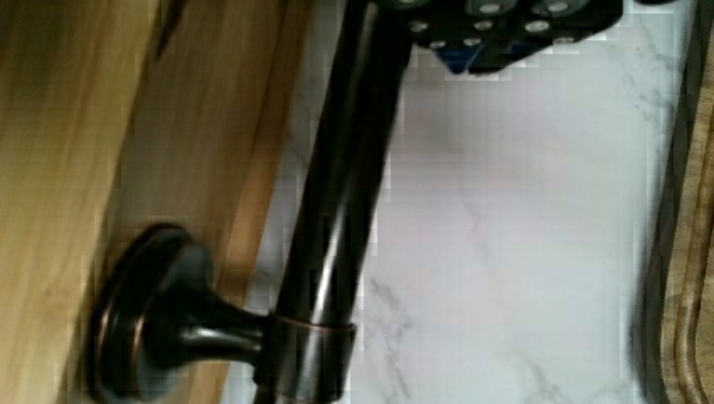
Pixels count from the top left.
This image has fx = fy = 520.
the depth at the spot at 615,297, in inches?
~9.8 in

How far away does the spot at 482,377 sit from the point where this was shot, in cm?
~24.9 cm

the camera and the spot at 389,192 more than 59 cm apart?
Nope

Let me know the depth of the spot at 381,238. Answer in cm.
~25.6 cm

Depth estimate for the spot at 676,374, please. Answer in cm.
~23.0 cm

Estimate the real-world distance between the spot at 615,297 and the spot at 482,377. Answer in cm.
~7.4 cm

